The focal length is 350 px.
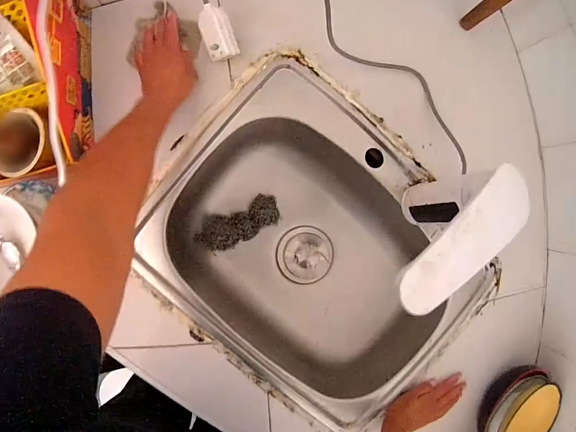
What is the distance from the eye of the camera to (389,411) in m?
0.540

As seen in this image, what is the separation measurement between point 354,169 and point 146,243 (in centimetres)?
38.9

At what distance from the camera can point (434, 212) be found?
0.513 metres

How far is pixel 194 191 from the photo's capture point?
0.615 m

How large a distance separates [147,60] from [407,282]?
45.4cm

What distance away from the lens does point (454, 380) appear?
0.557 meters

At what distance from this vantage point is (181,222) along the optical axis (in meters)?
0.620

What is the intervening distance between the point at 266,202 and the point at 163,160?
211 millimetres

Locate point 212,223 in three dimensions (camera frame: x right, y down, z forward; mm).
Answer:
(-140, 14, 647)

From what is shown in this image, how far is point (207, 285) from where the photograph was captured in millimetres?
624

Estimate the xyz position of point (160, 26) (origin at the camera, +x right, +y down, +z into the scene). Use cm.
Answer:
(-17.7, -30.1, 46.7)

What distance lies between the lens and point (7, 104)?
354 millimetres

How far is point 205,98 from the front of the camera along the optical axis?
512 millimetres

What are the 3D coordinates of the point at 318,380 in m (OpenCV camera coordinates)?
(0.070, 0.309, 0.623)

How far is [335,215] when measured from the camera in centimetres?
69.3
